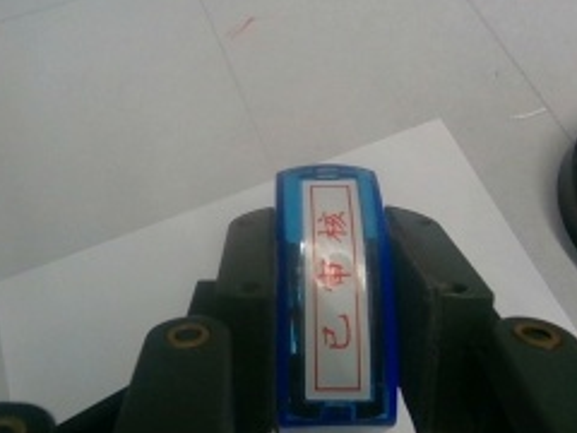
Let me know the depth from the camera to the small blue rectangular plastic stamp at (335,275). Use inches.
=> 3.5 inches
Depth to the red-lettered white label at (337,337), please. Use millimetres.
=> 86 millimetres
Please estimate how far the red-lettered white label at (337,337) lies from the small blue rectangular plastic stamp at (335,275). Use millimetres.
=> 10 millimetres
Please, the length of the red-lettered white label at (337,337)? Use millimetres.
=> 38 millimetres
